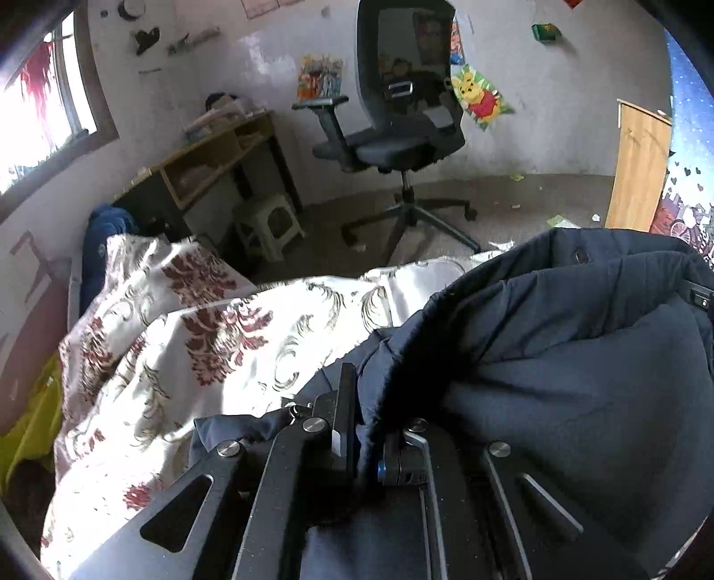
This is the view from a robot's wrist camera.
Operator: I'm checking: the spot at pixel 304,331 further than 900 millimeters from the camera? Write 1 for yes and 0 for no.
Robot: 0
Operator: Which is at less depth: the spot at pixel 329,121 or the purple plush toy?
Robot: The camera can't see the purple plush toy from here.
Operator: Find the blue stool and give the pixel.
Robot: There isn't a blue stool in this view.
